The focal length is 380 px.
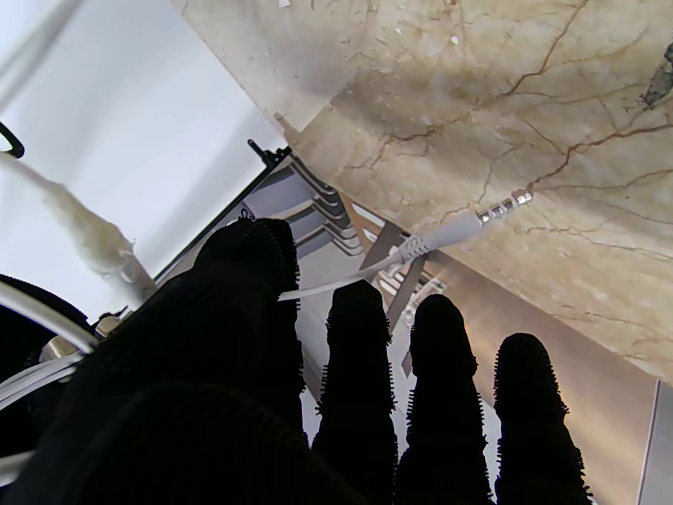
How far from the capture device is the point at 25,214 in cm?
134.6

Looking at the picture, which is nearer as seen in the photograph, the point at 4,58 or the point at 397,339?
the point at 397,339

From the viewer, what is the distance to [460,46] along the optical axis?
0.223 metres

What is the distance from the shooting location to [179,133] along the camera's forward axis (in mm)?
1437

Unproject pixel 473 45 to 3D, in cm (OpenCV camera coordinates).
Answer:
(7.8, -11.6, 21.5)

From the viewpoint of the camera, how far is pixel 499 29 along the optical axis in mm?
193

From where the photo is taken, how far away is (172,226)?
5.156 feet

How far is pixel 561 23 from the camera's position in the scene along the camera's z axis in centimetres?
16.5

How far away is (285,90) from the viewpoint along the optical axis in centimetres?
55.8

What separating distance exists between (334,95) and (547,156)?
0.861ft

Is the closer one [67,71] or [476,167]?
[476,167]

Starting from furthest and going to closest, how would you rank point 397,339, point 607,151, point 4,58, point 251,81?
point 4,58 > point 251,81 > point 397,339 > point 607,151

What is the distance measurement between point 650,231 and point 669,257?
22mm

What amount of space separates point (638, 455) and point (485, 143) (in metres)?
0.349

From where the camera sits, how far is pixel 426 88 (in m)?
0.285

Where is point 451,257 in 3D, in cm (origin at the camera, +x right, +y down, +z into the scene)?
(18.7, 0.8, 61.3)

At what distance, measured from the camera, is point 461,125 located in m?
0.286

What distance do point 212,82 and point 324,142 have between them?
3.213ft

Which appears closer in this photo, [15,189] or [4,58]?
[4,58]

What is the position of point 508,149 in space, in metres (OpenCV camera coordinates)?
(0.120, -0.071, 0.262)

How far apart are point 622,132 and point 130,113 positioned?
4.903ft

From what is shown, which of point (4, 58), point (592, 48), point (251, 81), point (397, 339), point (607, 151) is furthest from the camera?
point (4, 58)

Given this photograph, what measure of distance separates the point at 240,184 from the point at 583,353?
4.638ft
